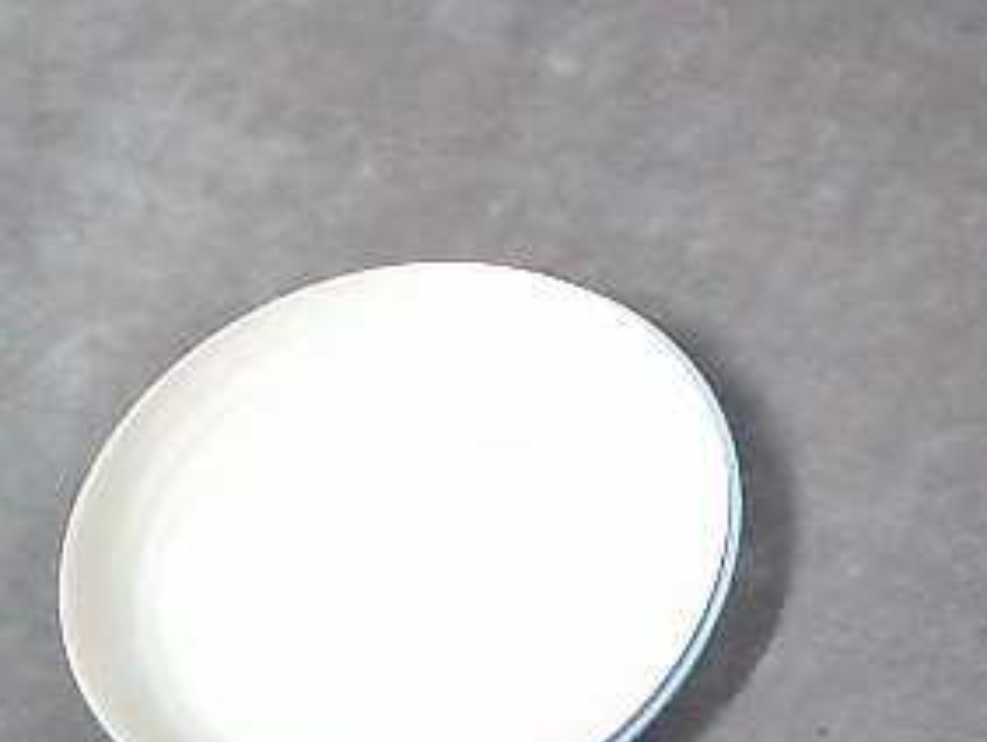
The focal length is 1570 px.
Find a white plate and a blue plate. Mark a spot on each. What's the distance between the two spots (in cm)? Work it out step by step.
White plate: at (404, 544), depth ≈ 49.0 cm
Blue plate: at (691, 659), depth ≈ 43.5 cm
Offset across the image ≈ 8.7 cm
Depth offset = 49.0 − 43.5 = 5.5 cm
Straight-line distance = √(offset across the image² + depth offset²) = √(8.7² + 5.5²) = 10.3 cm
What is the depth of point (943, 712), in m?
0.42
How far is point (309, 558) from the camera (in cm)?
49.8
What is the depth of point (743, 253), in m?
0.52
